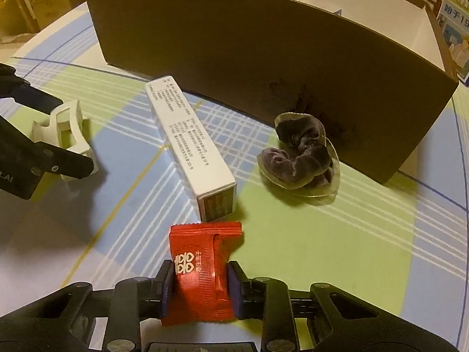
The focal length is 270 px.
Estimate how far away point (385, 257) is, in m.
0.168
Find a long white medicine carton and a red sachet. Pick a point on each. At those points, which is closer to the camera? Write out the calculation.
Long white medicine carton: pixel (190, 147), depth ~ 17.6 cm
Red sachet: pixel (201, 275), depth ~ 13.3 cm
Comparison: 13.3 < 17.6
Closer to the camera: red sachet
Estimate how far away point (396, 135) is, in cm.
15.4
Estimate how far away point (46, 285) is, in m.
0.171
